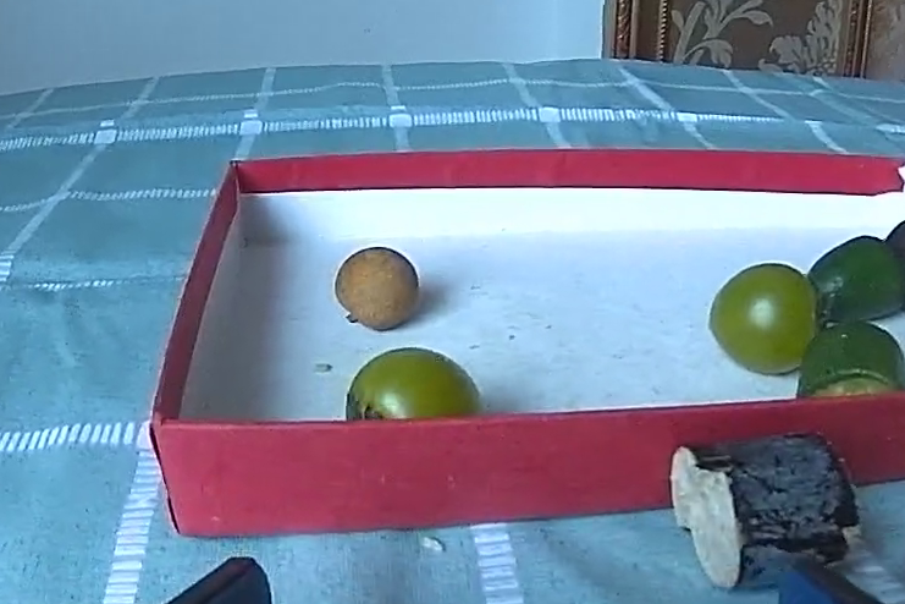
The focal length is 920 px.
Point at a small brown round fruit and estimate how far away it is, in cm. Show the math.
Pixel: (373, 284)
Edges: (335, 289), (418, 289)
Span in pixels = 418 − 335 = 83 px
Physical span ≈ 2.7 cm
Depth = focal length × physical span / span in pixels = 920 × 2.7 / 83 = 29.9 cm
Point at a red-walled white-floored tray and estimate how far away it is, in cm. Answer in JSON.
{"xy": [569, 273], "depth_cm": 34.2}
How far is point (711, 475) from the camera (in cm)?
19.4
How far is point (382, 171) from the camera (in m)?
0.358
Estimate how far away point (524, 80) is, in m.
0.638
